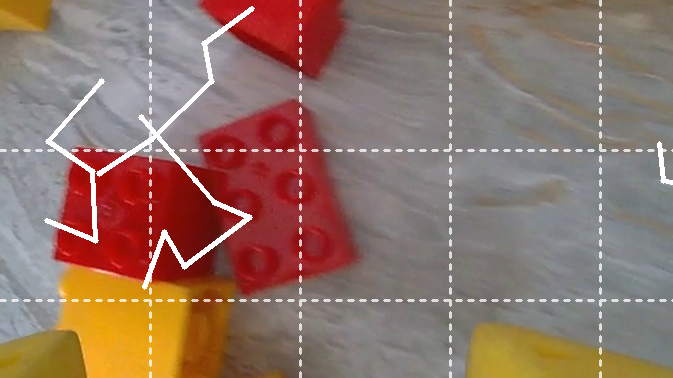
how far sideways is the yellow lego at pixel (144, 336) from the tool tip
Just about 0.033 metres left.

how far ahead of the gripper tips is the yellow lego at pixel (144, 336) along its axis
0.043 metres ahead.

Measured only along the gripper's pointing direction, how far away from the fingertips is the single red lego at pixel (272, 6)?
0.083 metres in the pointing direction.

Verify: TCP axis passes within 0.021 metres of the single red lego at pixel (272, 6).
no

